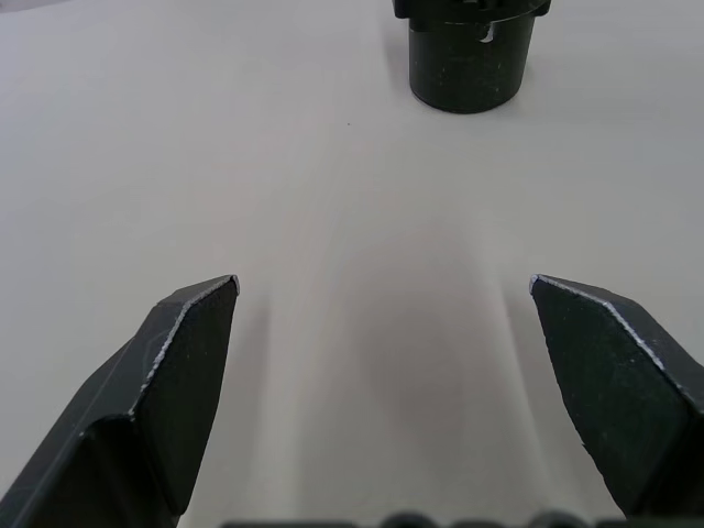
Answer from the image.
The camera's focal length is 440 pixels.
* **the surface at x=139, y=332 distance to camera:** 6.9 cm
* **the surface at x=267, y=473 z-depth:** 10.9 cm
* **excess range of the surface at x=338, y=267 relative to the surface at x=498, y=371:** 2.7 cm
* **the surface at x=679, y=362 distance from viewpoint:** 6.2 cm
